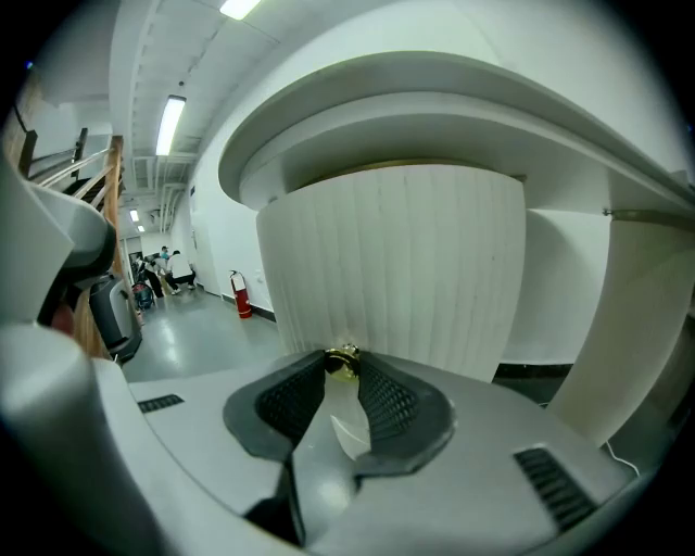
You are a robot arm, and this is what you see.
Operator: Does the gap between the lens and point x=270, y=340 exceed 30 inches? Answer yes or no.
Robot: Yes.
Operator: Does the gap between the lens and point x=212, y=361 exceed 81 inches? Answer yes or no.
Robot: No.
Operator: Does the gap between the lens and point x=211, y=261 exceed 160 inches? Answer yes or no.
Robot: No.
